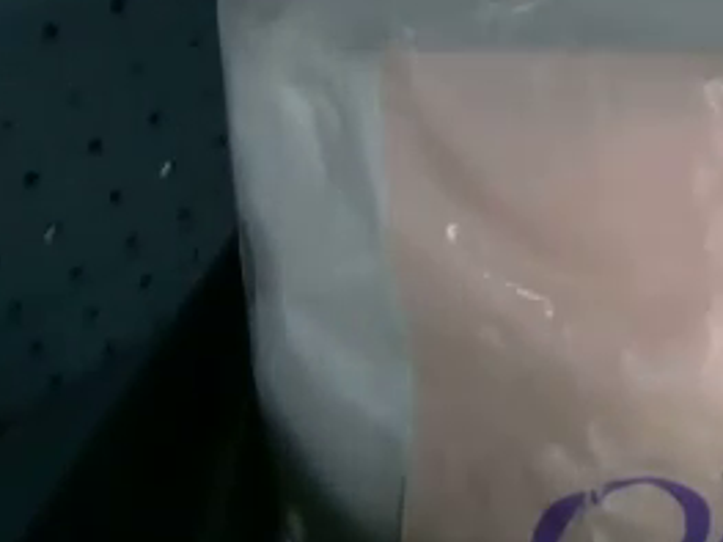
Question: Compute the depth of the surface at column 465, row 397 in camera coordinates. Measure in meters.
Answer: 0.08

Question: How far off is the surface at column 309, row 375 from whoever took this picture, in meters?
Answer: 0.09

Question: What depth would a depth sensor at the camera report for the surface at column 342, row 447, in meters?
Answer: 0.09

Question: Please tell me the depth of the surface at column 683, row 202 as seen from the camera. Measure in meters.
Answer: 0.07

Question: In terms of distance from the camera, by what margin does the surface at column 111, row 337 exceed the surface at column 485, row 127, in meters?
Answer: 0.35

Question: I'd like to know the distance between the surface at column 342, row 447 and the surface at column 485, row 127. Measure in meters.
Answer: 0.04

